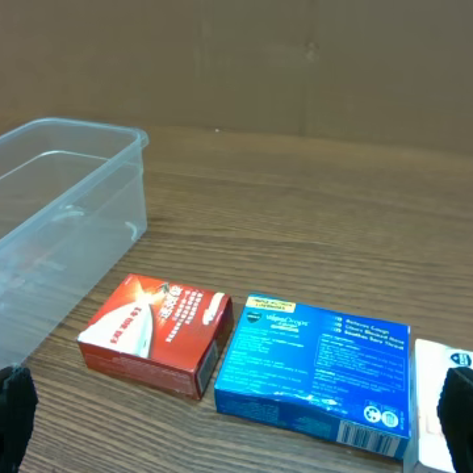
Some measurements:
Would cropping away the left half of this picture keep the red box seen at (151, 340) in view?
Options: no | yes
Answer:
no
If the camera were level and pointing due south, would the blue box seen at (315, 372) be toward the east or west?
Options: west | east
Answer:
west
